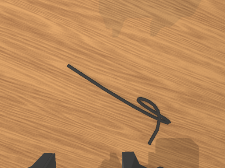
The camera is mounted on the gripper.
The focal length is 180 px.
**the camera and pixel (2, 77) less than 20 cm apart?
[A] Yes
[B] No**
B

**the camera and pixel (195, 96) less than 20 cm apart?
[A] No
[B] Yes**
A

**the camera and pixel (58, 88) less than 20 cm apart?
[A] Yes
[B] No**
B

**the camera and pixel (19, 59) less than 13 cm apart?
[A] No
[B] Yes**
A

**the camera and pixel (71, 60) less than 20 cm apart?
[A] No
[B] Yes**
A

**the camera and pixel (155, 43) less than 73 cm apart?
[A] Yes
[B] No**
A

